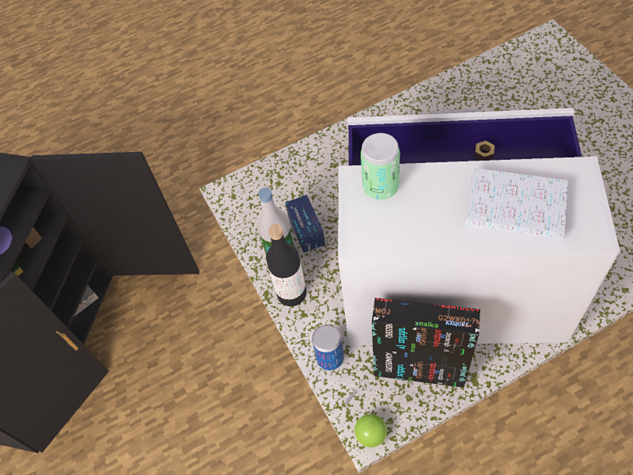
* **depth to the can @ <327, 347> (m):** 1.52
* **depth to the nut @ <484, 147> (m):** 1.49
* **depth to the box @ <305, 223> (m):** 1.76
